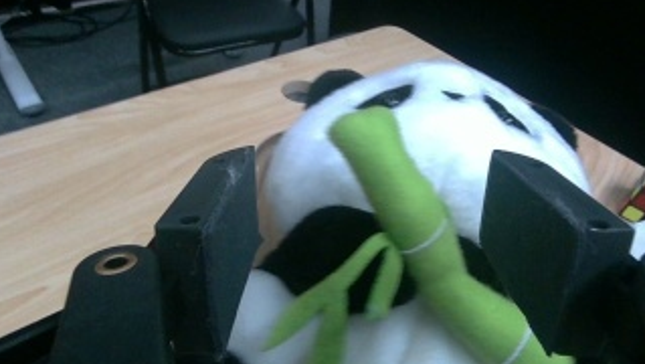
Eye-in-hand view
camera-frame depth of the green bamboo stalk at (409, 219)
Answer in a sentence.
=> The green bamboo stalk at (409, 219) has a depth from the camera of 11.9 centimetres.
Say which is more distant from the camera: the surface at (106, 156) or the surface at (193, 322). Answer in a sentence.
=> From the camera's viewpoint, the farther of the surface at (106, 156) and the surface at (193, 322) is the surface at (106, 156).
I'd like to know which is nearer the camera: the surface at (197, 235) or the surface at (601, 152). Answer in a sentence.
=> When the surface at (197, 235) and the surface at (601, 152) are compared by distance to the camera, the closer is the surface at (197, 235).
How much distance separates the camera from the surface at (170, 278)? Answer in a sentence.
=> The camera is separated from the surface at (170, 278) by 7.2 centimetres.
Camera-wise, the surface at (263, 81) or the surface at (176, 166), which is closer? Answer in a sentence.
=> Of the surface at (263, 81) and the surface at (176, 166), the one in front from the camera's view is the surface at (176, 166).
